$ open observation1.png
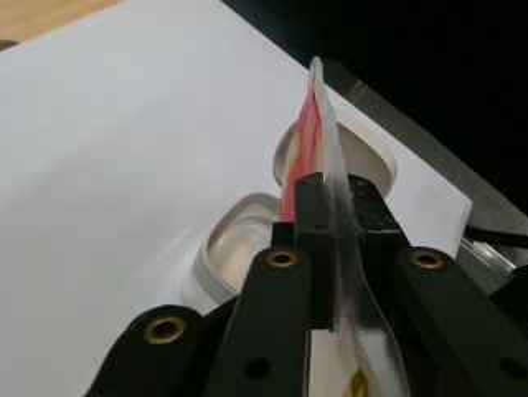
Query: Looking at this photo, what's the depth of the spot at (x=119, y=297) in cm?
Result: 29.0 cm
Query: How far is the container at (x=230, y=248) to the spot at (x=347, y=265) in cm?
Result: 18.8 cm
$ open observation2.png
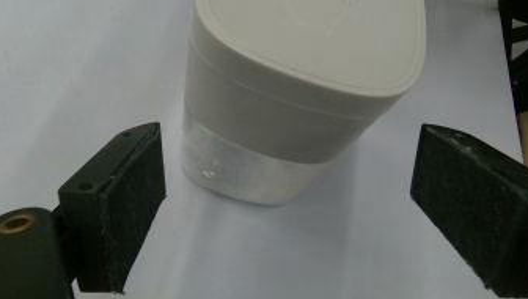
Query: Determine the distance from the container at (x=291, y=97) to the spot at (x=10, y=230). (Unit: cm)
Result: 7.1 cm
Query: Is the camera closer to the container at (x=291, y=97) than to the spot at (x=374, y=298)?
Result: yes
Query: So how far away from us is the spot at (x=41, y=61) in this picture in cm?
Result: 19.6 cm
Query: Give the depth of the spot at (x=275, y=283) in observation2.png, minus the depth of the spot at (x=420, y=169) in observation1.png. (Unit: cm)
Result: -28.2 cm
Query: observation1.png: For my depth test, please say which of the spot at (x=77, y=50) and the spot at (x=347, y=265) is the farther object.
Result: the spot at (x=77, y=50)
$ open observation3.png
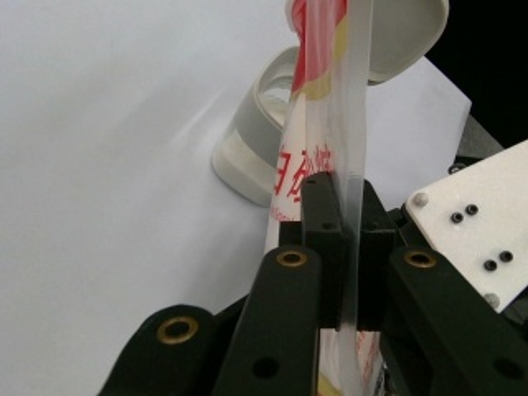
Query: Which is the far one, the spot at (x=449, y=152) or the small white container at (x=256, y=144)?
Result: the spot at (x=449, y=152)
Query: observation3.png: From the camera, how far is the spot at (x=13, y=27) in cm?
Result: 27.8 cm
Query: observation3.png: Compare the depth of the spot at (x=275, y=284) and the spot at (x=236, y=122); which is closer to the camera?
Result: the spot at (x=275, y=284)
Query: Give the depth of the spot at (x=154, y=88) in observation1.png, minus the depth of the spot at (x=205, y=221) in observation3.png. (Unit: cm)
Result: 10.7 cm
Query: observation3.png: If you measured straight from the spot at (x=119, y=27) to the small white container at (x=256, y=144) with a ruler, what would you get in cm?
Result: 17.8 cm
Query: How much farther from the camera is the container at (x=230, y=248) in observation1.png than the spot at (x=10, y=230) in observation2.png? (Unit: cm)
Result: 20.3 cm
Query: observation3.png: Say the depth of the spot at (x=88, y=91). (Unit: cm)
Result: 28.3 cm
